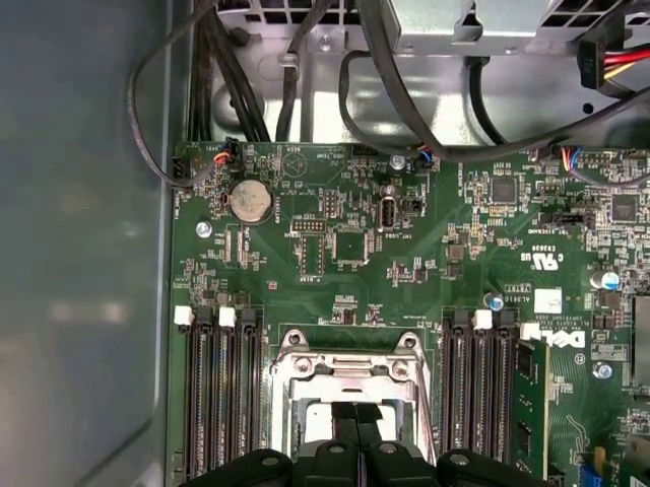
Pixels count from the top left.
Q1. How far away from the viewer does the spot at pixel (620, 354) sit?
A1. 191 millimeters.

Q2. Please tell me whether the spot at pixel (89, 84) or the spot at pixel (287, 352) is farther from the camera.
A2. The spot at pixel (287, 352).

Q3. Checking: how far is the spot at pixel (260, 133) from my camera right now?
A3. 210 millimeters.

Q4. Estimate the true distance between the spot at pixel (620, 354) and the spot at pixel (260, 133).
A4. 209 millimeters.

Q5. Calculate the distance from the spot at pixel (363, 182) to the spot at pixel (287, 352).
A5. 90 millimeters.

Q6. Tell me the distance from the camera to the spot at pixel (286, 54).
A6. 210 millimeters.

Q7. Distance, the spot at pixel (89, 84) to the spot at pixel (577, 262)?
A7. 220 millimeters.

Q8. Give the depth of the spot at pixel (577, 262) relative to the camera.
A8. 193 millimeters.

